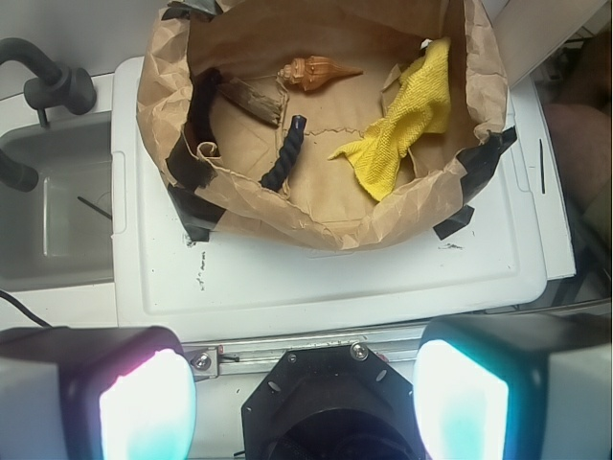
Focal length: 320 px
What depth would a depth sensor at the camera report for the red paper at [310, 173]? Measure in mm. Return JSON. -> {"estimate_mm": null}
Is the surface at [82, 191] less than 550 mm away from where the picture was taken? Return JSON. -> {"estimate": true}
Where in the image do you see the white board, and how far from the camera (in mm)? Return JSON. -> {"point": [335, 278], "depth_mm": 276}
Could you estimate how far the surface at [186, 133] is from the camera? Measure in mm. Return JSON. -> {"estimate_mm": 176}
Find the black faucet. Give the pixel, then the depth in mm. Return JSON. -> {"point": [49, 92], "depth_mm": 287}
